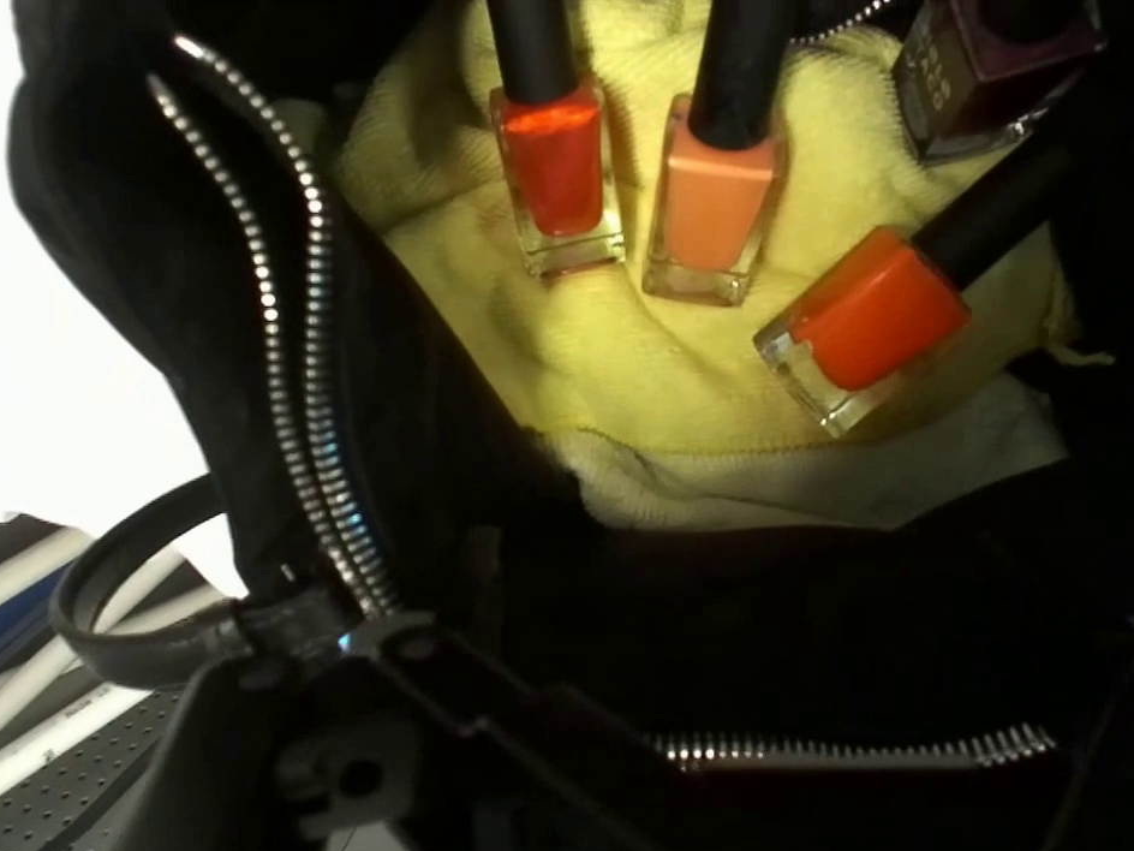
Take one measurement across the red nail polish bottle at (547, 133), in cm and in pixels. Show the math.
Real size ~ 2.5 cm
Edges: (499, 141), (606, 124)
Apparent size = sqrt((606 - 499)**2 + (141 - 124)**2) = 108 px
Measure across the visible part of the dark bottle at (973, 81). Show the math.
Real size ~ 3.7 cm
Edges: (895, 81), (1072, 81)
Apparent size = 1072 - 895 = 177 px
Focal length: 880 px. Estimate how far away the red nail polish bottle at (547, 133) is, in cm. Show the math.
Depth = focal length * real size / apparent size = 880 * 2.5 / 108 = 20.4 cm
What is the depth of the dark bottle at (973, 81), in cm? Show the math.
Depth = focal length * real size / apparent size = 880 * 3.7 / 177 = 18.4 cm
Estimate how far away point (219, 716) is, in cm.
10.0
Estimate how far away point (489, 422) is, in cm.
19.6
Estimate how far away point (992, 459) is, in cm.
23.5
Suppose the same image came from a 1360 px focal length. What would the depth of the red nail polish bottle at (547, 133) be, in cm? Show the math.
Depth = focal length * real size / apparent size = 1360 * 2.5 / 108 = 31.5 cm
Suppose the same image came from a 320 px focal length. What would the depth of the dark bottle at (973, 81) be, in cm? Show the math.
Depth = focal length * real size / apparent size = 320 * 3.7 / 177 = 6.7 cm
